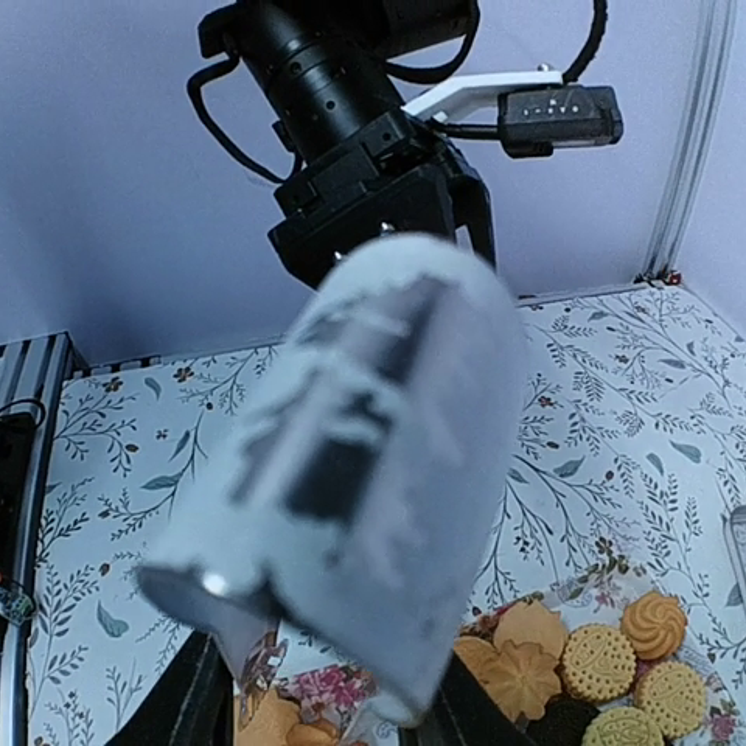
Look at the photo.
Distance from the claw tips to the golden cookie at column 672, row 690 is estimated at 25.9 centimetres.
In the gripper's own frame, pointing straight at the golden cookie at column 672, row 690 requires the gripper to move down.
